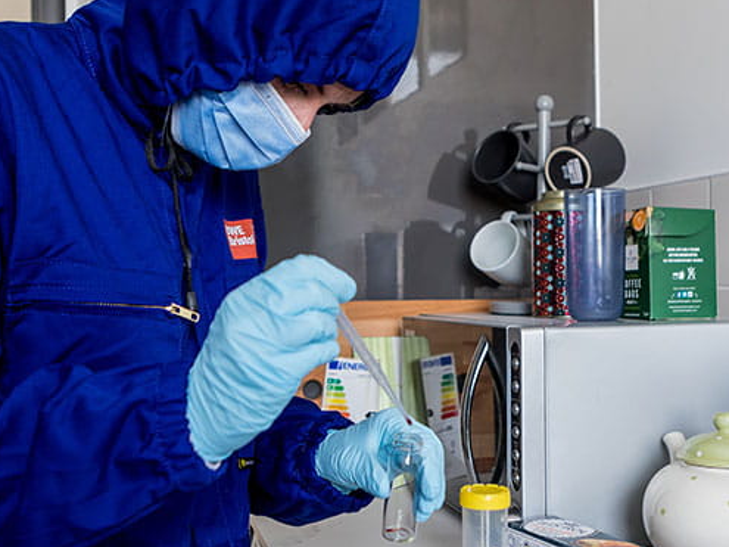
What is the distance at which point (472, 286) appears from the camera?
184 centimetres

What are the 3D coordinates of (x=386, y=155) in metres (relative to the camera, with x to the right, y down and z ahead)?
(0.04, -0.24, 1.81)

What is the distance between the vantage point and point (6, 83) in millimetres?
783

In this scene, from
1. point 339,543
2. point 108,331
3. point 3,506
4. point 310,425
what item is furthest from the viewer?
point 339,543

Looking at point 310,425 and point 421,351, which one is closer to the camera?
point 310,425

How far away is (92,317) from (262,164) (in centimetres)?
23

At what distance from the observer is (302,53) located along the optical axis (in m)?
0.80

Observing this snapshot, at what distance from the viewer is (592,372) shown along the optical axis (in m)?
1.23

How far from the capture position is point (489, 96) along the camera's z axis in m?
1.88

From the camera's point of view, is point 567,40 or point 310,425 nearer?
point 310,425

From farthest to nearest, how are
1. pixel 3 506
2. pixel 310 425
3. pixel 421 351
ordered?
pixel 421 351
pixel 310 425
pixel 3 506

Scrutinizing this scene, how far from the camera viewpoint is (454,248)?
72.4 inches

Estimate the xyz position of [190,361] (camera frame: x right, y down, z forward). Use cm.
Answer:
(-17, 8, 85)

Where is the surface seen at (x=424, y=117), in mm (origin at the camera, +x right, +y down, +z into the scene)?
(122, -318, 1835)

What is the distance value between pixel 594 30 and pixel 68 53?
1337 millimetres

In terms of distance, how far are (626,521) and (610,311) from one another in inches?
12.2

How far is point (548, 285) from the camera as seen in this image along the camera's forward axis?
57.3 inches

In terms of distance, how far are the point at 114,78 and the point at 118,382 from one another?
32 centimetres

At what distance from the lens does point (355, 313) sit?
1.73 meters

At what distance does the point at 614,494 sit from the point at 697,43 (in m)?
0.81

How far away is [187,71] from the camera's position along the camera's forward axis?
2.59ft

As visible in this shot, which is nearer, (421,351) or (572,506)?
(572,506)

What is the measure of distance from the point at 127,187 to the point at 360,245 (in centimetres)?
98
